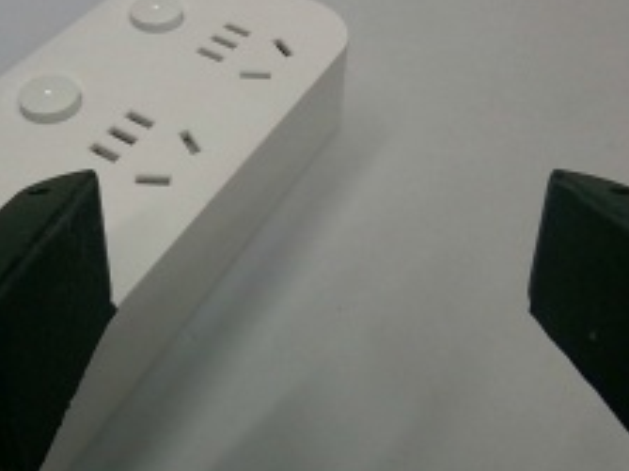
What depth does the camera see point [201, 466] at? Roughly 125mm
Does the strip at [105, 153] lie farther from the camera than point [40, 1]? No
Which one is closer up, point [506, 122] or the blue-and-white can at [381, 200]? This image doesn't seem to have a blue-and-white can in it.
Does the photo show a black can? No
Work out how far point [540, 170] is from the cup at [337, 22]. I can't find the cup in this picture.
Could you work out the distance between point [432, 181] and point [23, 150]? Roughly 109mm
